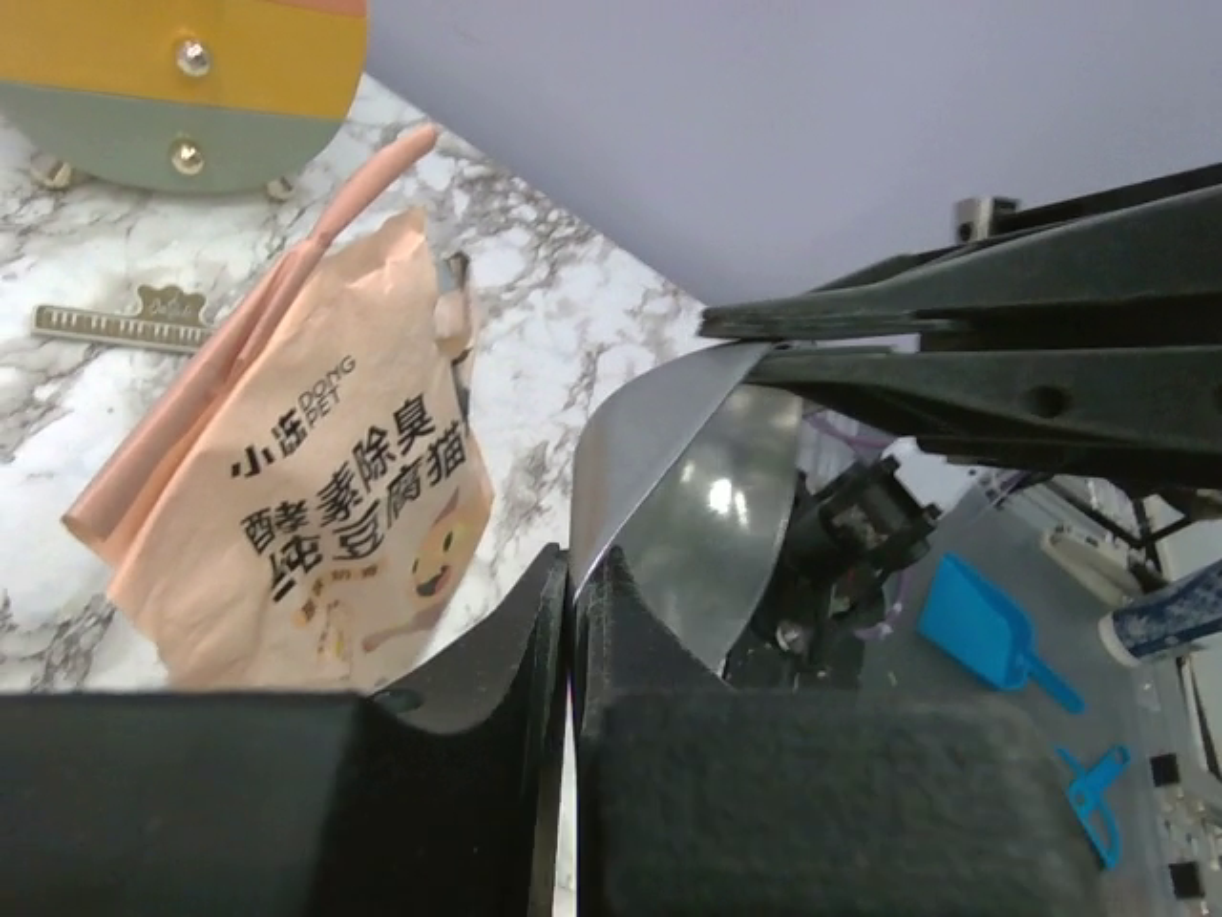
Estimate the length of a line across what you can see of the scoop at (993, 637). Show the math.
Physical span ≈ 20.2 cm
Opposite edges: (932, 589), (1084, 709)
Span in pixels = √((1084 − 932)² + (709 − 589)²) = 194 px
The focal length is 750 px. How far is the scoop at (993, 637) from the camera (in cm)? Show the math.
Depth = focal length × physical span / span in pixels = 750 × 20.2 / 194 = 78.1 cm
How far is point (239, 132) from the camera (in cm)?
53.5
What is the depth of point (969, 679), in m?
0.713
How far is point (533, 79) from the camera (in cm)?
76.0
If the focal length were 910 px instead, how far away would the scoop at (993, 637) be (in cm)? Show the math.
Depth = focal length × physical span / span in pixels = 910 × 20.2 / 194 = 94.8 cm
